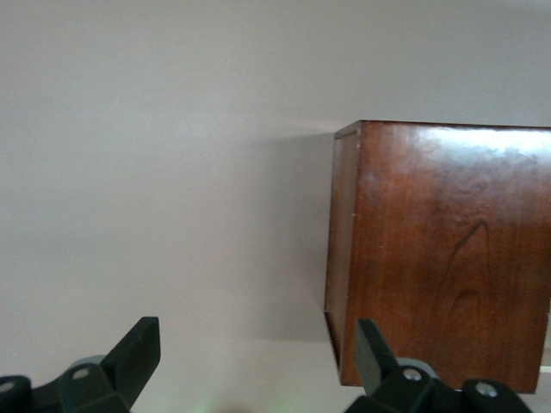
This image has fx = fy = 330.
Along the approach axis, how far is the box seen at <439, 249> ahead of the jaws? Report lengths in centimeters. A rough figure will do. Say it as you would aloud. -> Twenty-five centimetres
Is the box seen at <439, 249> on the left or right of the gripper as seen in the photo? -> Right
